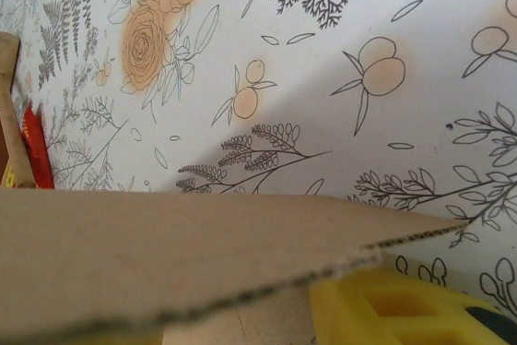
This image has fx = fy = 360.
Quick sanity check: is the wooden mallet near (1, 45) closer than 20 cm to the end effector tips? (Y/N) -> N.
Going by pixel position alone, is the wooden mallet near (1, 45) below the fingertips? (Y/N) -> N.
